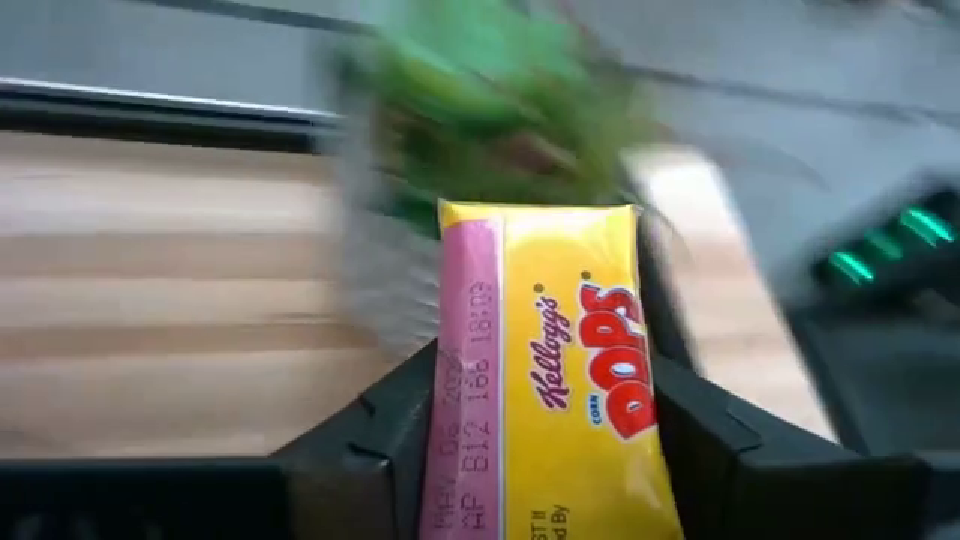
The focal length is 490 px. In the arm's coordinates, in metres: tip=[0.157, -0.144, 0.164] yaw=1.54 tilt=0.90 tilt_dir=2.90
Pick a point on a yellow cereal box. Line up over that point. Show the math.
Yellow cereal box: pixel (578, 360)
Where the gripper would land: (537, 352)
Offset right in the image ≈ -0.004 m
Offset up in the image ≈ -0.012 m
Image right, in the arm's axes = (cos(yaw), sin(yaw)) = (cos(1.54), sin(1.54)) = (0.031, 1.000)
Image up, in the arm's axes = (-sin(yaw), cos(yaw)) = (-1.000, 0.031)
Move = offset right · image right + offset up · image up = -0.004 · (0.031, 1.000) + (-0.012) · (-1.000, 0.031) = (0.012, -0.004) m
Goal = tip + move = (0.157, -0.144) + (0.012, -0.004) = (0.169, -0.148) m
Distance to move = √(0.012² + (-0.004)²) = 0.013 m
Lined up to begin with (within 0.02 m)? 0.013 < 0.02, so yes
